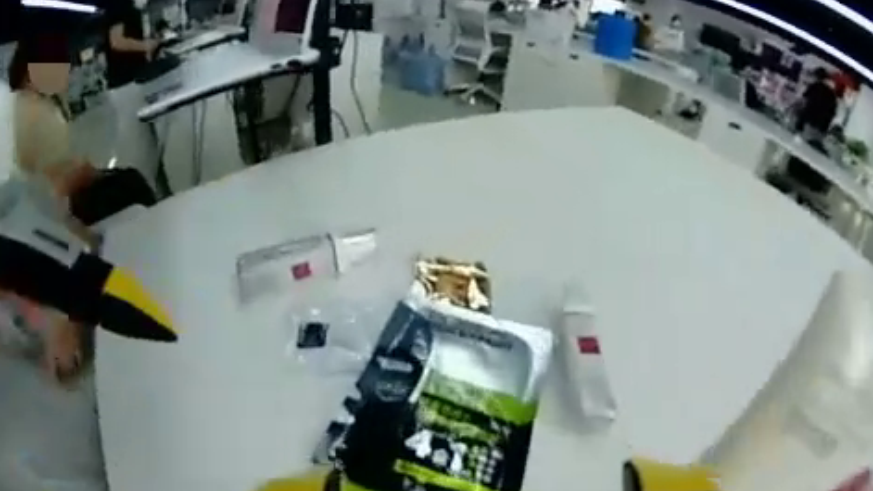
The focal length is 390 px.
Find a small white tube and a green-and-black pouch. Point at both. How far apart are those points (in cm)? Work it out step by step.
Small white tube: pixel (586, 378), depth ≈ 22.6 cm
Green-and-black pouch: pixel (445, 421), depth ≈ 22.1 cm
Difference in the image plane ≈ 8.8 cm
Depth difference = 22.6 - 22.1 = 0.5 cm
Distance = √(difference in the image plane² + depth difference²) = √(8.8² + 0.5²) = 8.8 cm
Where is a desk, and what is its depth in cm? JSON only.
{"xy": [632, 208], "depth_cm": 46.5}
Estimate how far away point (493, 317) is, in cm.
29.1
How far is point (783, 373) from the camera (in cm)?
8.7
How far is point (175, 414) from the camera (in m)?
0.189
